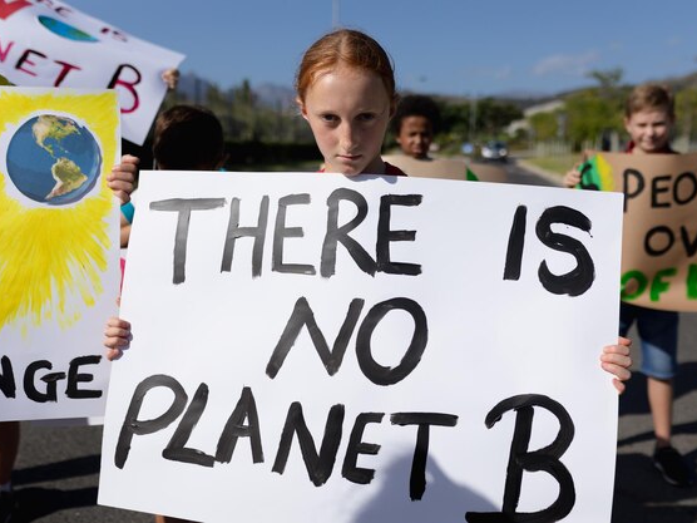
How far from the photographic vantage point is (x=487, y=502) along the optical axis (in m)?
1.43

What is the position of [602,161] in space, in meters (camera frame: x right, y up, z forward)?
(1.04, 0.41, 2.84)

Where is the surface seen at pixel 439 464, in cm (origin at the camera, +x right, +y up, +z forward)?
(19, -42, 144)

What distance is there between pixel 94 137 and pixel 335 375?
87 centimetres

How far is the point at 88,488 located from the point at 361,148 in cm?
205

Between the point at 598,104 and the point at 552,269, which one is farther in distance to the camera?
the point at 598,104

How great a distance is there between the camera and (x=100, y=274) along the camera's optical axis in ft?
5.61

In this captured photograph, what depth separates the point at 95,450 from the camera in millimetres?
3185

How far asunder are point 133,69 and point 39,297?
63.5 inches

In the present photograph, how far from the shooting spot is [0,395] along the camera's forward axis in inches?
66.0

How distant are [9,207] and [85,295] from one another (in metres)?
0.29

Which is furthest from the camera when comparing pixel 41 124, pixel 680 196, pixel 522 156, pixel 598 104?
pixel 522 156

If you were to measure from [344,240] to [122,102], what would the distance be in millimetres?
1765

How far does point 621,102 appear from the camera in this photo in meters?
37.9

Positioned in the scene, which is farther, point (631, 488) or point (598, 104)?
point (598, 104)

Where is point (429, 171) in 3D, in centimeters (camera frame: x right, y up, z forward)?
(35, 39, 296)

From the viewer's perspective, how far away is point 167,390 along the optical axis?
149 cm

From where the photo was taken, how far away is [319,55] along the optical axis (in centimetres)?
154

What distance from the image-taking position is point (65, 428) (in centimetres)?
341

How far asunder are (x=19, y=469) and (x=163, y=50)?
1942 millimetres

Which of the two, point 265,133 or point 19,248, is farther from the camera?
point 265,133

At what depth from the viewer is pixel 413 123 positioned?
3.21 metres

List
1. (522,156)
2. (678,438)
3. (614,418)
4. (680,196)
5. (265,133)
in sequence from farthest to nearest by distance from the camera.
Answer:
1. (522,156)
2. (265,133)
3. (678,438)
4. (680,196)
5. (614,418)
